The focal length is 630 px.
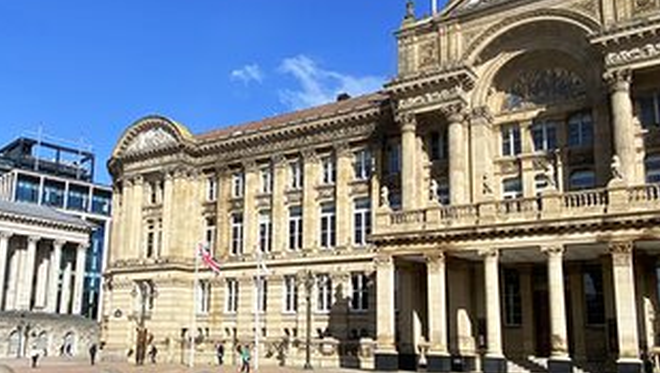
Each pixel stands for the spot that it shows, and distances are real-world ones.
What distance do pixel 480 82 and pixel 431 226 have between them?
9.66 meters

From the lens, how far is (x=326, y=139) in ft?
143

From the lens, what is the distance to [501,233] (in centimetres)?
2918

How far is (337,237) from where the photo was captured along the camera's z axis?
135 ft

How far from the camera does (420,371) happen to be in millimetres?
30378

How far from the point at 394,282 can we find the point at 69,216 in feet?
191

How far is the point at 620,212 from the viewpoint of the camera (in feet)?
88.3

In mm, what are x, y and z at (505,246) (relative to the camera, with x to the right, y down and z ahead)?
(7898, 2828, 29047)

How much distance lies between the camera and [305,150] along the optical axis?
4422 centimetres

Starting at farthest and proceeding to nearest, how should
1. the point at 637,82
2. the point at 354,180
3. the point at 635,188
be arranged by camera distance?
the point at 354,180, the point at 637,82, the point at 635,188

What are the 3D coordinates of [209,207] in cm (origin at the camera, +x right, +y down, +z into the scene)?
(-939, 177, 4761)

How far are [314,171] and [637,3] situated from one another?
21182 mm

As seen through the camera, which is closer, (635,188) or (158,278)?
(635,188)

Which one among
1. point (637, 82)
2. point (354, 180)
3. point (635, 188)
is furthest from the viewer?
point (354, 180)

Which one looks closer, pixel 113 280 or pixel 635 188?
pixel 635 188

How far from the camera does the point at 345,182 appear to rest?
41.8 meters

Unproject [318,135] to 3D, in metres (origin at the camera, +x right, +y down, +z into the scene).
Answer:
(-0.98, -3.39, 43.92)

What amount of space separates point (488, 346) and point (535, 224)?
588 cm

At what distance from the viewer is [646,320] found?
28.8m

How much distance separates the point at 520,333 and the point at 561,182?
814 centimetres

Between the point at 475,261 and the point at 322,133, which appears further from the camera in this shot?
the point at 322,133

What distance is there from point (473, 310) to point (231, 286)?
61.2 ft

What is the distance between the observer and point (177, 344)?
43148mm
